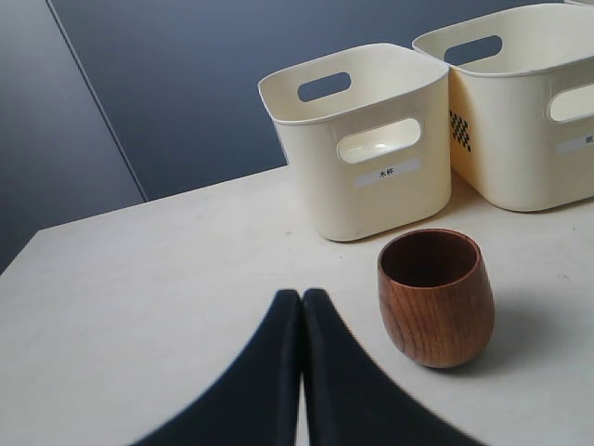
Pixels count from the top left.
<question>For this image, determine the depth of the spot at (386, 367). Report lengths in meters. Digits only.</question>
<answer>0.349</answer>
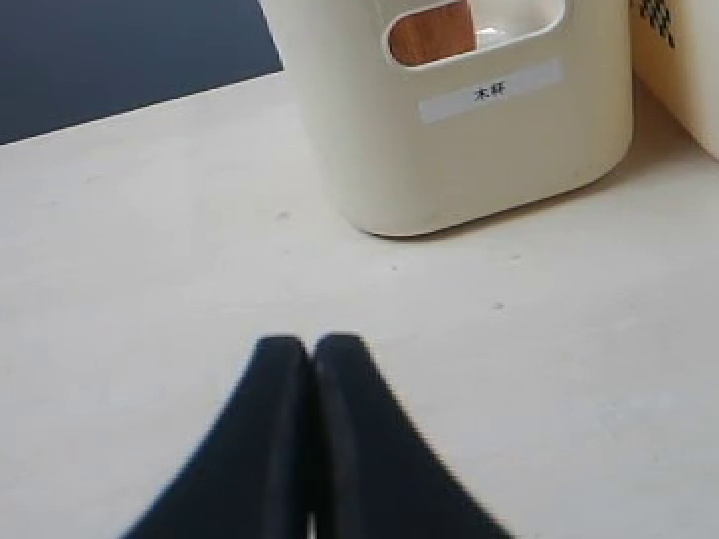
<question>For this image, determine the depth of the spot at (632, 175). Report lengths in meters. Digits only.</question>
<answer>0.515</answer>
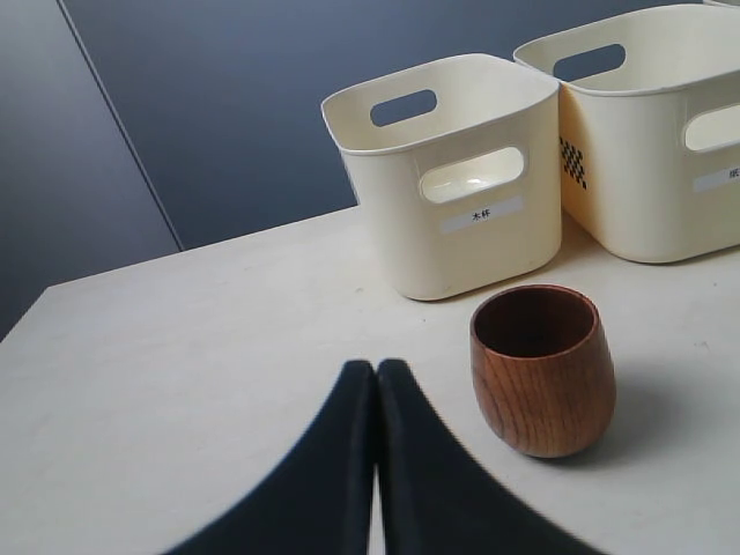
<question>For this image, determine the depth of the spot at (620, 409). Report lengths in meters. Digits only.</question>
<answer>0.357</answer>
